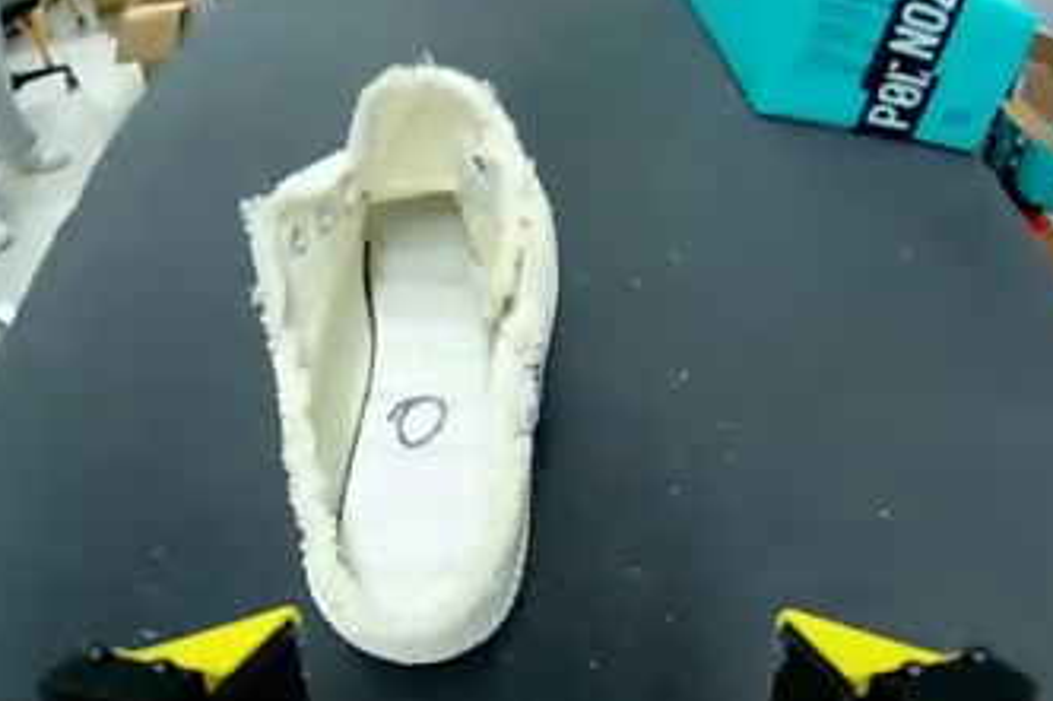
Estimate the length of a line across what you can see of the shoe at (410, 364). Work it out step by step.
Actual span ≈ 8.8 cm
Opposite edges: (277, 389), (549, 340)
Apparent span = √((549 - 277)² + (389 - 340)²) = 276 px
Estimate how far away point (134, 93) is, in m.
1.78
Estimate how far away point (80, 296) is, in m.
0.30
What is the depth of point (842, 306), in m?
0.34
